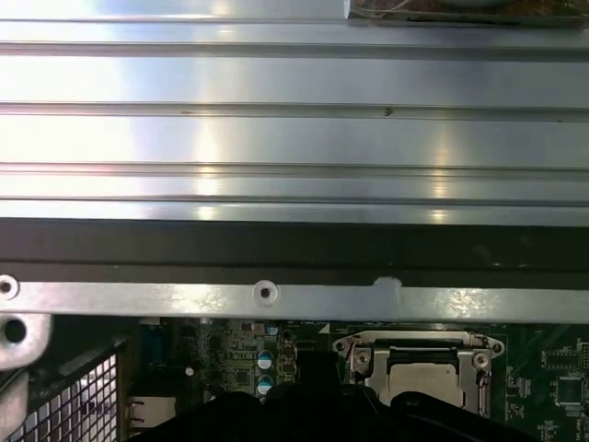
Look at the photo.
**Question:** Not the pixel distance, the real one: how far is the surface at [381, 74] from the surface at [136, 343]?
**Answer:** 0.225 m.

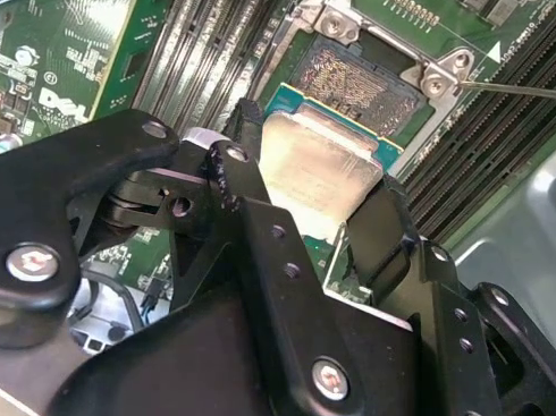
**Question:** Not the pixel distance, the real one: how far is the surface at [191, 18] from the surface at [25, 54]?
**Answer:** 0.068 m.

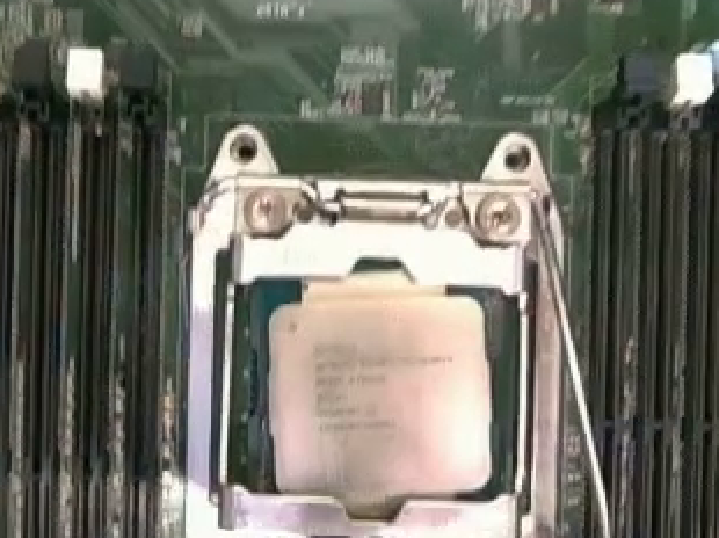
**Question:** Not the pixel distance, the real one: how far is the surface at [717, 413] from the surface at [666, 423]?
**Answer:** 0.010 m.

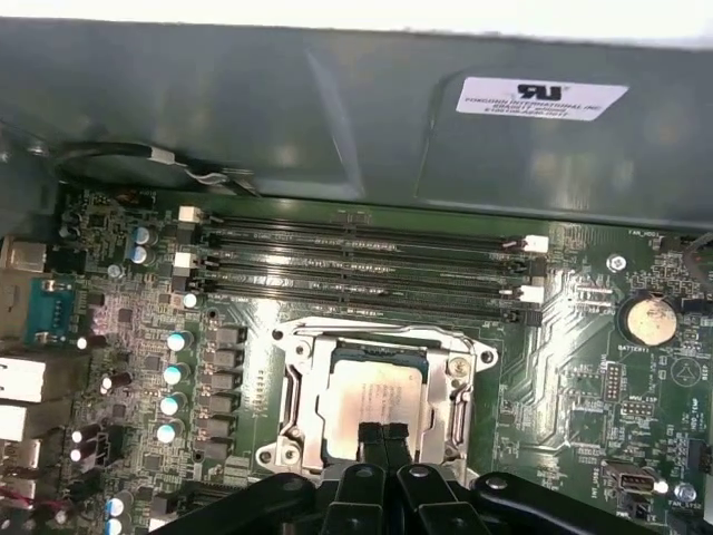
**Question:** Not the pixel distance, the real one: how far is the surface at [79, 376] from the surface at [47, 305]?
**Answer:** 0.036 m.

